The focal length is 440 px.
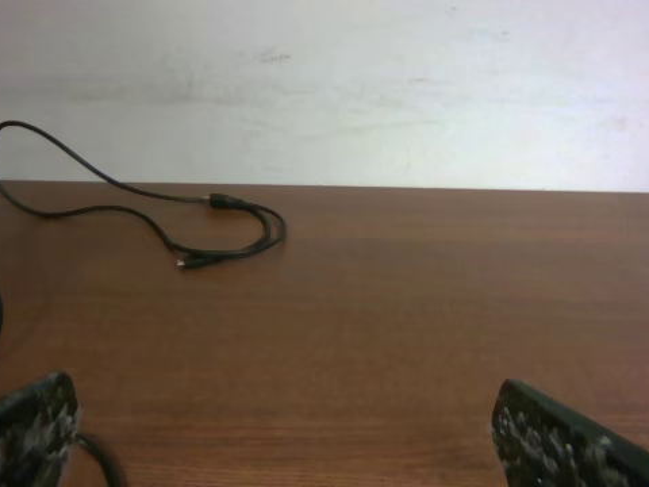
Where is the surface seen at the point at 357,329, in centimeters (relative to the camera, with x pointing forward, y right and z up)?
(37.3, 2.7, -7.2)

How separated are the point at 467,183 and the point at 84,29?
1.784 ft

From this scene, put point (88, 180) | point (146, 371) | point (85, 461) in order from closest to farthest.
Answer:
point (85, 461) → point (146, 371) → point (88, 180)

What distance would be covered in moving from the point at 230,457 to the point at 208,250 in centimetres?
24.9

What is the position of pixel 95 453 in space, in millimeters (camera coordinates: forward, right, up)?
(260, -142, -130)

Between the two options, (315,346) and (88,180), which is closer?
(315,346)

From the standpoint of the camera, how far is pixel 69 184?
0.608 m

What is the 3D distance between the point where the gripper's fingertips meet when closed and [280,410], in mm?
219

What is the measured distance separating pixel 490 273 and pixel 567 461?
39.8 centimetres

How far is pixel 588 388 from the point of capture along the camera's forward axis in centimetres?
32.9

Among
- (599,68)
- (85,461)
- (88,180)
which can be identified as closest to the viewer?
(85,461)

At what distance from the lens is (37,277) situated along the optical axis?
413 millimetres

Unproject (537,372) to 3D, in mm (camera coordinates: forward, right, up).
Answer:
(339, 159, -97)

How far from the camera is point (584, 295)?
1.406ft

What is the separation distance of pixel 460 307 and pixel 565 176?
14.02 inches

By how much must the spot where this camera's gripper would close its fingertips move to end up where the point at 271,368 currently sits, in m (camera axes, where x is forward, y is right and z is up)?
(0.235, -0.033, -0.060)

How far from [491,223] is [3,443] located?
0.548 m

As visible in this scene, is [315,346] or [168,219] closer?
[315,346]

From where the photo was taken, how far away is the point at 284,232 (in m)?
0.512

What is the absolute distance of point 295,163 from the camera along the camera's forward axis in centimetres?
61.6

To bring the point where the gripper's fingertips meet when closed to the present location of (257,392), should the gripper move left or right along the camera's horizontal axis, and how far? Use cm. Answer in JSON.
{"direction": "left", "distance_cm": 4.0}

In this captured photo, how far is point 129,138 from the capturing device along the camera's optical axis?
1.941 ft

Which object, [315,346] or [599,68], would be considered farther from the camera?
[599,68]

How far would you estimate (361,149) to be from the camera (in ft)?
2.002

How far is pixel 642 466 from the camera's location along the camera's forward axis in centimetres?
6.5

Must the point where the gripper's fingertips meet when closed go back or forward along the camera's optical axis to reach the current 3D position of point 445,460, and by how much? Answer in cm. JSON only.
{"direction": "forward", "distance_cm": 17.7}

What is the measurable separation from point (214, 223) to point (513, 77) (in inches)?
16.45
